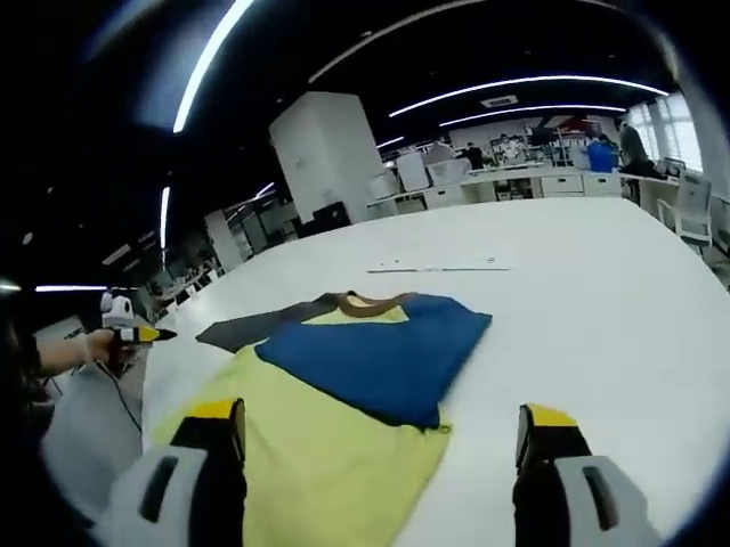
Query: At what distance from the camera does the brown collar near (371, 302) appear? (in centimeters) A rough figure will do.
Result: 36
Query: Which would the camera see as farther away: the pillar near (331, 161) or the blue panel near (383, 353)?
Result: pillar
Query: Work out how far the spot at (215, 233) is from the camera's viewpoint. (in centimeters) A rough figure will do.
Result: 490
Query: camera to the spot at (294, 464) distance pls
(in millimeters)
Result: 151
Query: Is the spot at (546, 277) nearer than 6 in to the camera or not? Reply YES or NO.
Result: NO.
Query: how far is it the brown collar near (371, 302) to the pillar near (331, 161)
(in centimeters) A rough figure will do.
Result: 267
